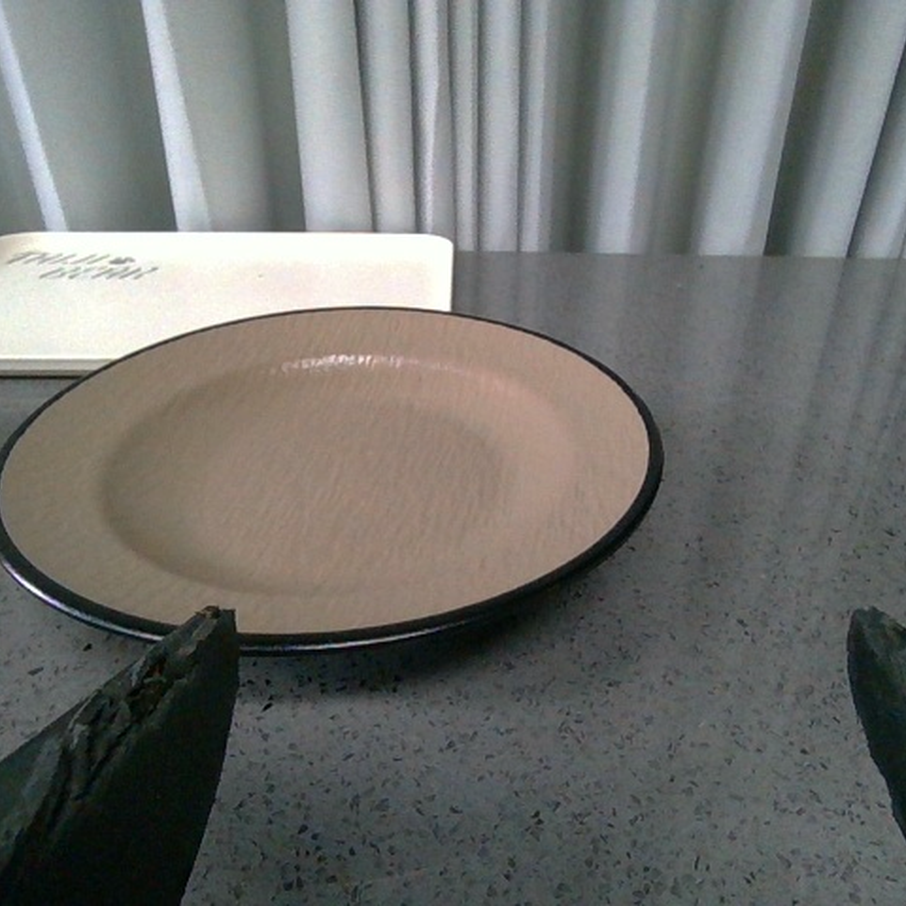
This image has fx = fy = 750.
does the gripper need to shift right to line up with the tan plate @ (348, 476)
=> No.
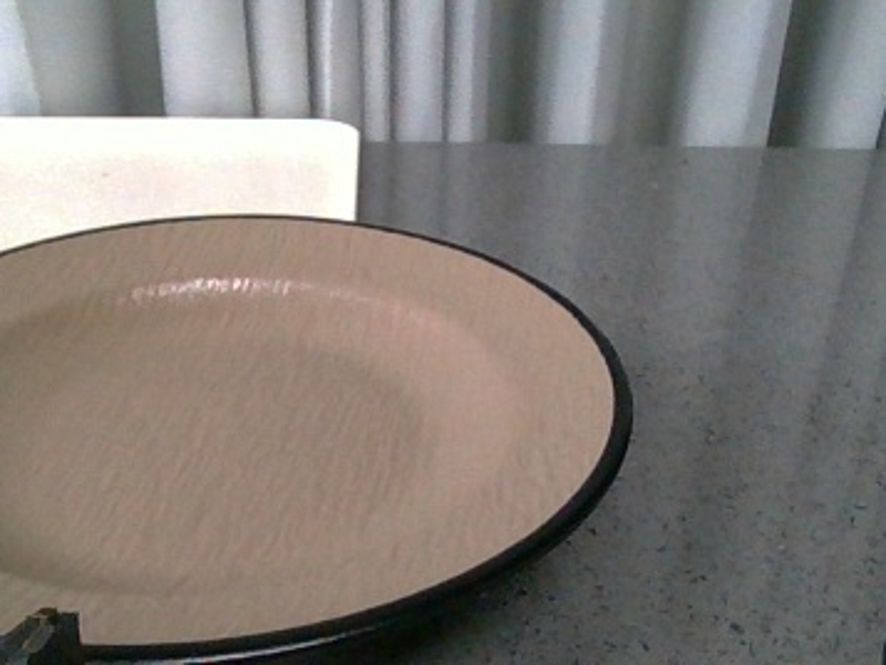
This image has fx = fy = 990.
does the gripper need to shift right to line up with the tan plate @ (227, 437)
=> No.
